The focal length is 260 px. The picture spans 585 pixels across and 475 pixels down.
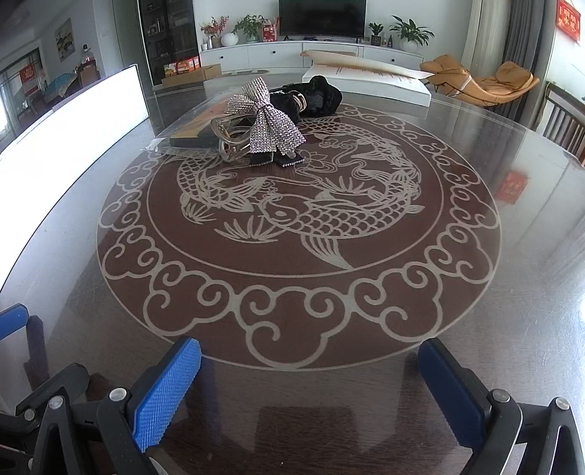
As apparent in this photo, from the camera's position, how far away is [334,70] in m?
0.370

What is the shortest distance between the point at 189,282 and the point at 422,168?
0.202 m

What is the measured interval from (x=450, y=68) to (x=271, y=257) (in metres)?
2.017

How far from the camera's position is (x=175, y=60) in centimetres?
226.4

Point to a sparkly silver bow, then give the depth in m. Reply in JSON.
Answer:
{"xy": [267, 120], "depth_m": 0.178}

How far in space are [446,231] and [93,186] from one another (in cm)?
33.8

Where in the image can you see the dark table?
[534,210]

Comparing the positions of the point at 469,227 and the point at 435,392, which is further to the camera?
the point at 469,227

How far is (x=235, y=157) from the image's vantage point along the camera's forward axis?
0.205 metres

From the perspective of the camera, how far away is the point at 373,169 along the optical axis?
199mm

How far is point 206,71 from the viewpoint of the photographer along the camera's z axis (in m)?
2.244

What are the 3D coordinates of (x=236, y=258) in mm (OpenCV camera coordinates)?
(-32, 11, 144)

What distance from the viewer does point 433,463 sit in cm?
6.5

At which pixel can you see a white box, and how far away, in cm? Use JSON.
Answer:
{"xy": [370, 78], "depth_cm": 33.7}

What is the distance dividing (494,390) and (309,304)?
3.59 inches

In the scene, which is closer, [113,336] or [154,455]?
[154,455]

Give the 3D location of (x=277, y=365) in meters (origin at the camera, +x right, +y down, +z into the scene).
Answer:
(-0.007, 0.055, 0.103)

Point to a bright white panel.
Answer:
[63,118]

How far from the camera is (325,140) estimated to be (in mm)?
233

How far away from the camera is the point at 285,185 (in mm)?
187

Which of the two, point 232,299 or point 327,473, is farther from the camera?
point 232,299
